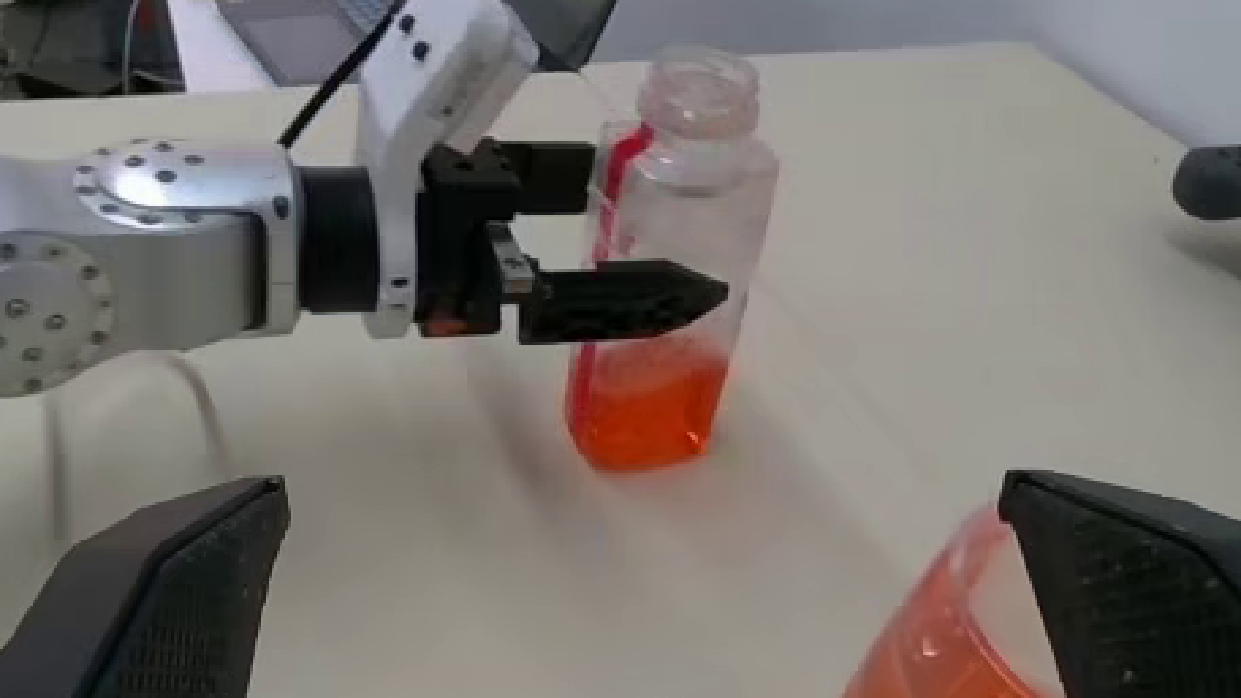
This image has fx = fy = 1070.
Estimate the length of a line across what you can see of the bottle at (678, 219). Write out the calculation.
Actual size: about 16.0 cm
Edges: (640, 469), (704, 50)
Apparent size = sqrt((704 - 640)^2 + (469 - 50)^2) = 424 px
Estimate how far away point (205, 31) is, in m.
1.082
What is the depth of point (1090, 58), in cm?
79.4
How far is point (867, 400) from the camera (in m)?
0.478
